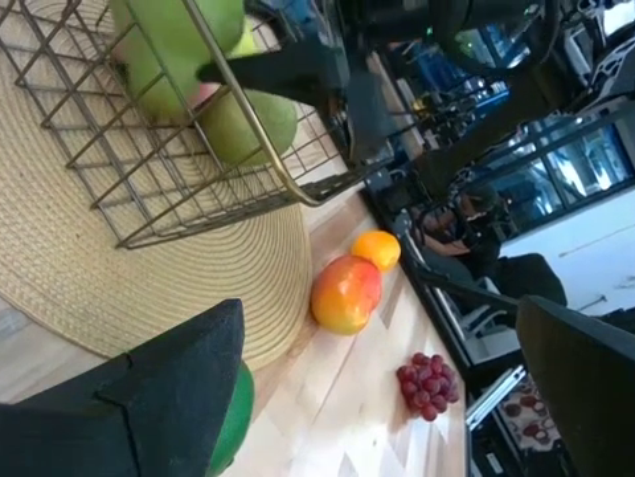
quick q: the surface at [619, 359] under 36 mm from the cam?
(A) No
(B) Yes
A
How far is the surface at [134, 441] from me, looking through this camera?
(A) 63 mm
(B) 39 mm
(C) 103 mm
A
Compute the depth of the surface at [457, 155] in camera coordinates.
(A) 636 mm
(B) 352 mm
A
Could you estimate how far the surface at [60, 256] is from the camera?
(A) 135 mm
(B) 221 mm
B
